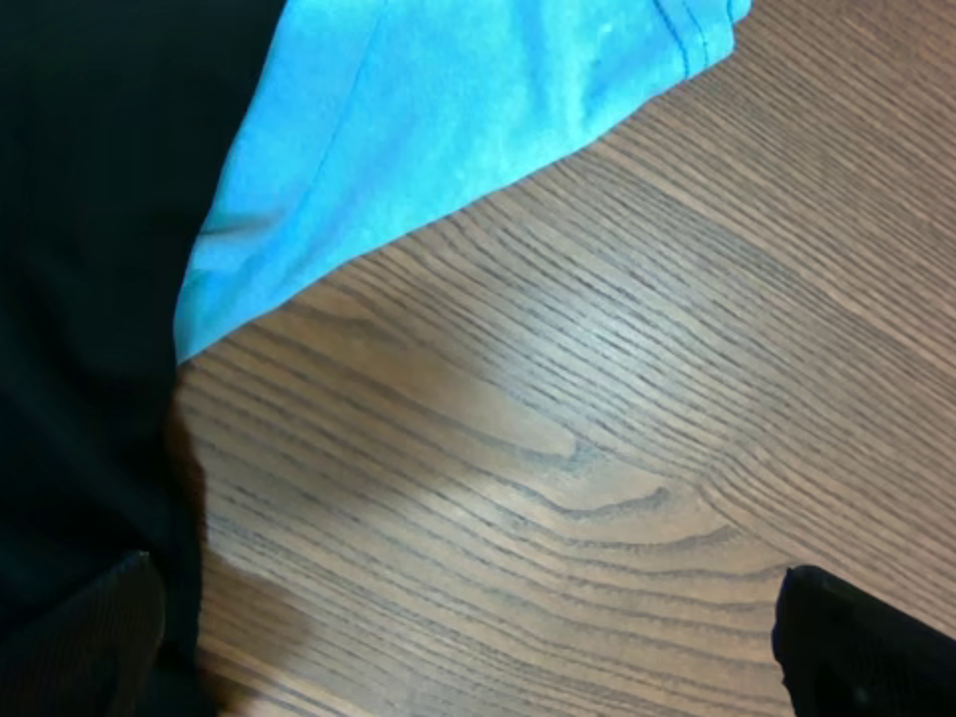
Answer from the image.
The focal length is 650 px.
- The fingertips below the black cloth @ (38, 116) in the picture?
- Yes.
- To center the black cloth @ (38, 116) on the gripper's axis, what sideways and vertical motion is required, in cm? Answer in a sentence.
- Along its own axes, the gripper should go toward the black cloth @ (38, 116) by 12.4 cm left and 5.4 cm up.
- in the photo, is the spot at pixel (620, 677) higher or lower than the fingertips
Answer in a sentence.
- In the photo, the spot at pixel (620, 677) appears lower than the fingertips.
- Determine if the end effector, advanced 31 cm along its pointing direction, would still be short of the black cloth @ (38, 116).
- no
